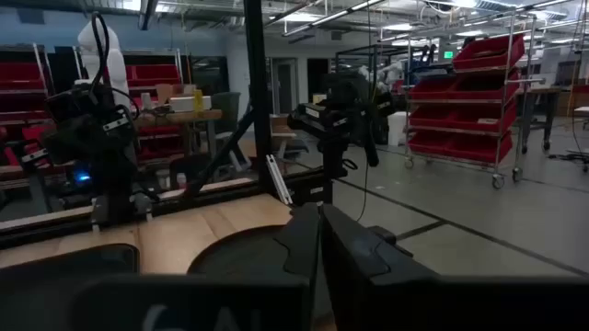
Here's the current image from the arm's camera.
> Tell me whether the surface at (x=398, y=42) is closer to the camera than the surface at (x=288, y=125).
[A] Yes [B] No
B
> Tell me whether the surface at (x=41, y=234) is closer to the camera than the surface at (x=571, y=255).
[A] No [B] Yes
B
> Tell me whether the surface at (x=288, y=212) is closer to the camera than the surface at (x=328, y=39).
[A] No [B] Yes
B
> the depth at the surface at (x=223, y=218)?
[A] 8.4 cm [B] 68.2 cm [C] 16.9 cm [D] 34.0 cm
B
